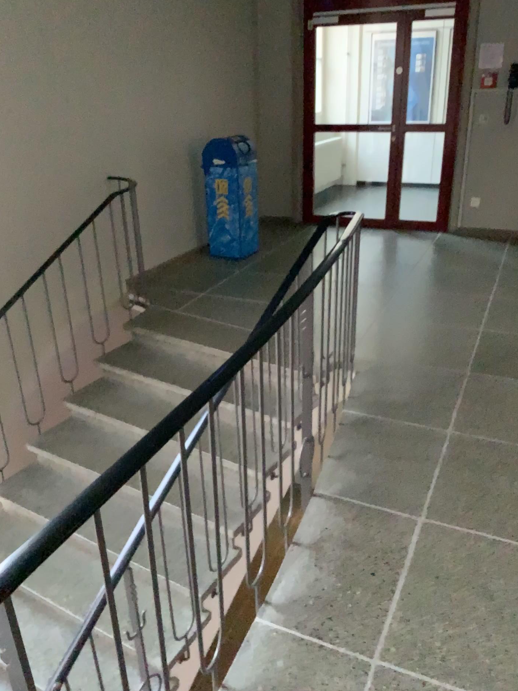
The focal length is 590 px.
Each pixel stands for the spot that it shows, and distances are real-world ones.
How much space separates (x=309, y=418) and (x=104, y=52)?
3447mm

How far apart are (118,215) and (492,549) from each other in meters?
3.78

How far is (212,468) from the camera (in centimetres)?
217

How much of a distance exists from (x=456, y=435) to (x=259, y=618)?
1.39 m

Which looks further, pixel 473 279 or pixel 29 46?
pixel 473 279

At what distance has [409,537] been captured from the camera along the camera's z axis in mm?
2204

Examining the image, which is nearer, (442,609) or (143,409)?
(442,609)

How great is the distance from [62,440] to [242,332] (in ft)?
4.57

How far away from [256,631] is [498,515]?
1058mm

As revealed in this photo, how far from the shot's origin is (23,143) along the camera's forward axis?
377cm

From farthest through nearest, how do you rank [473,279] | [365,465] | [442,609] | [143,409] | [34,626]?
1. [473,279]
2. [143,409]
3. [34,626]
4. [365,465]
5. [442,609]

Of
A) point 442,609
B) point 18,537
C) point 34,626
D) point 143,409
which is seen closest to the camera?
point 442,609

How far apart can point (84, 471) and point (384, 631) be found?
241 centimetres

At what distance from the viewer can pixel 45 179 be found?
3.99 m

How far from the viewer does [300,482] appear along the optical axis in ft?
7.84

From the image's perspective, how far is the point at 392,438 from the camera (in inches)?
111

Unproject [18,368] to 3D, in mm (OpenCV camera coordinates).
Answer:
(-1618, 154, 3988)

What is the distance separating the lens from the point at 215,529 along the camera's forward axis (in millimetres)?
1892

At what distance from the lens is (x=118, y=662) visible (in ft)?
4.50

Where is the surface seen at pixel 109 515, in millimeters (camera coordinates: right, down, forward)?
(-810, 922, 3229)

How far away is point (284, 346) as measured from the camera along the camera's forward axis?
107 inches

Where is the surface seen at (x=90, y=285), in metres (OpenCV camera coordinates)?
(-1.27, -0.45, 4.47)

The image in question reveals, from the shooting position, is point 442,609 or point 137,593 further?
point 137,593
